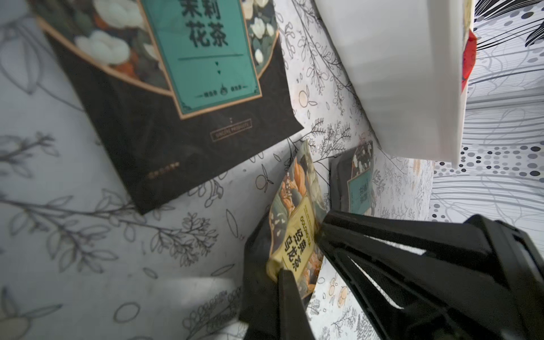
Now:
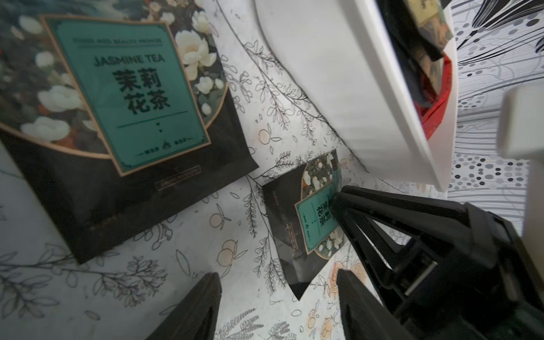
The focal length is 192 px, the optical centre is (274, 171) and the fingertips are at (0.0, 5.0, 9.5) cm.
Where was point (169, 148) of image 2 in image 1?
[226, 94]
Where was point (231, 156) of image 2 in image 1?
[279, 114]
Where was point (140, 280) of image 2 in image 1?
[194, 239]
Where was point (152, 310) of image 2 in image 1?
[205, 271]
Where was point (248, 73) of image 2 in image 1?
[292, 25]
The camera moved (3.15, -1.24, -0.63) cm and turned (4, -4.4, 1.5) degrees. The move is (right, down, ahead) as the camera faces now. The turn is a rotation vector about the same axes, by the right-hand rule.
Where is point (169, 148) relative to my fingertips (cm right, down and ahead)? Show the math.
In image 1: (226, 94)
Lens distortion: small
With the camera's turn undone = (226, 94) rotated by (-4, 4.4, -1.5) degrees = (241, 111)
Parallax in x = 241 − 169 = 72 px
Pixels from centre = 241 − 274 = -33 px
Depth = (focal length × move right − pixels from centre × move ahead) ÷ parallax = (192 × 3.15 − (-33) × (-0.63)) ÷ 72 = (604.8 − 20.79) ÷ 72 = 584.01 ÷ 72 = 8.1 cm
Right of the camera = (x − centre x) × depth ÷ focal length = (169 − 274) × 8.1 ÷ 192 = -4.4 cm
Down from the camera = (y − centre y) × depth ÷ focal length = (148 − 171) × 8.1 ÷ 192 = -1.0 cm
From the fingertips = (right, down, depth) − fingertips = (-4.4, -1.0, 8.1) − (0.0, 5.0, 9.5) = (-4.4, -6.0, -1.4) cm
Is that point where the fingertips would close? no
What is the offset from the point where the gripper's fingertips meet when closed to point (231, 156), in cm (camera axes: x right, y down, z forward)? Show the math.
In image 1: (279, 114)
Lens distortion: small
With the camera's turn undone = (279, 114) rotated by (-4, 4.4, -1.5) degrees = (292, 128)
Parallax in x = 292 − 231 = 61 px
Pixels from centre = 292 − 274 = 18 px
Depth = (focal length × move right − pixels from centre × move ahead) ÷ parallax = (192 × 3.15 − 18 × (-0.63)) ÷ 61 = (604.8 − (-11.34)) ÷ 61 = 616.14 ÷ 61 = 10.1 cm
Right of the camera = (x − centre x) × depth ÷ focal length = (231 − 274) × 10.1 ÷ 192 = -2.3 cm
Down from the camera = (y − centre y) × depth ÷ focal length = (156 − 171) × 10.1 ÷ 192 = -0.8 cm
From the fingertips = (right, down, depth) − fingertips = (-2.3, -0.8, 10.1) − (0.0, 5.0, 9.5) = (-2.3, -5.8, 0.6) cm
Is that point where the fingertips would close? no
